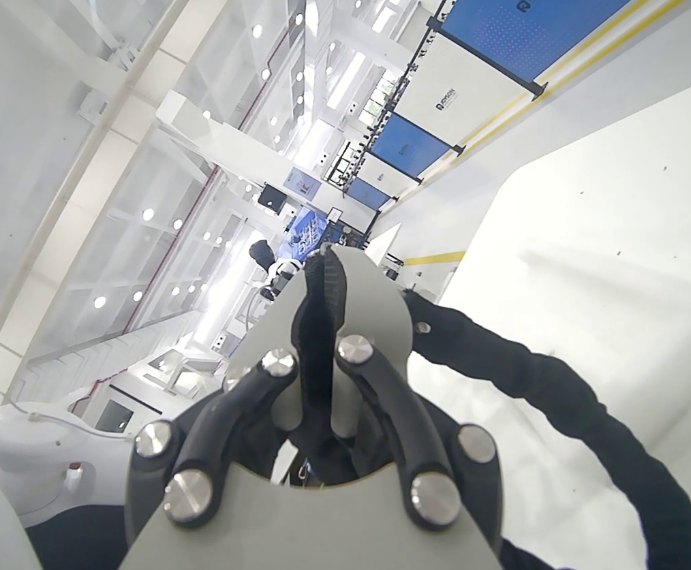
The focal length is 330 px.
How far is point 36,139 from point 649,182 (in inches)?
191.87

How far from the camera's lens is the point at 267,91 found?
604.9cm

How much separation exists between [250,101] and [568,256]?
271.03 inches

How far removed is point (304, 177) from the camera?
5.146m

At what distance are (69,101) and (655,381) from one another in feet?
16.242

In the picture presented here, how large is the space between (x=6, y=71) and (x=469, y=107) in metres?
4.515

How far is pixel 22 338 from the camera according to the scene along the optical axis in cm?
360.8

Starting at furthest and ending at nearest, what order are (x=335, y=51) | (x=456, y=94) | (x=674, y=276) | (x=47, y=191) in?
(x=335, y=51)
(x=47, y=191)
(x=456, y=94)
(x=674, y=276)

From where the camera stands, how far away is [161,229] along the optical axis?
19.044 feet

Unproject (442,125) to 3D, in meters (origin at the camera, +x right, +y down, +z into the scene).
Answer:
(1.102, -1.787, 3.697)

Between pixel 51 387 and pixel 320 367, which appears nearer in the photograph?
pixel 320 367

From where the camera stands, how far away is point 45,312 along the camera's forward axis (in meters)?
3.637

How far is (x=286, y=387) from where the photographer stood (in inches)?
3.30

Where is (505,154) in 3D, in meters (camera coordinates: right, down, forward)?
(1.363, -1.101, 2.812)

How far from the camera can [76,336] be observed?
512.5cm

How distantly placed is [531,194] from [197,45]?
4.679 metres

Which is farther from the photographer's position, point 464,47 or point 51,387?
point 51,387

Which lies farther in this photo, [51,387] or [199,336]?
[199,336]

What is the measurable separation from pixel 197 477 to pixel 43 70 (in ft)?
15.305

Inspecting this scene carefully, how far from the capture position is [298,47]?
612.1 centimetres

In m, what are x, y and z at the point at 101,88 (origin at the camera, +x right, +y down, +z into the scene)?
(-2.828, -2.293, 3.401)

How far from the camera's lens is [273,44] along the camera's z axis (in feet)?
18.370

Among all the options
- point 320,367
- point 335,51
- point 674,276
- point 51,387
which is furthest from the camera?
point 335,51
